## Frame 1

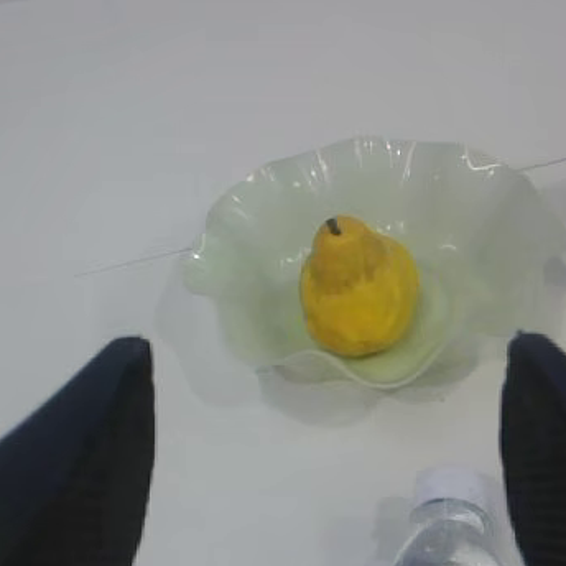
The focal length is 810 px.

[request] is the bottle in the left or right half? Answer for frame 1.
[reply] right
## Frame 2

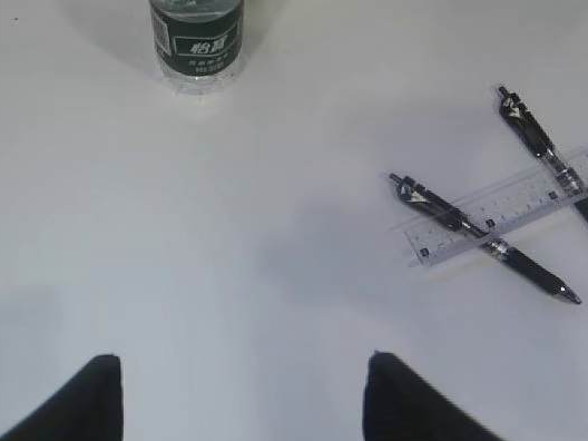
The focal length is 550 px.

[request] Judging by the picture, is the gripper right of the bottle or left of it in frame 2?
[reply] right
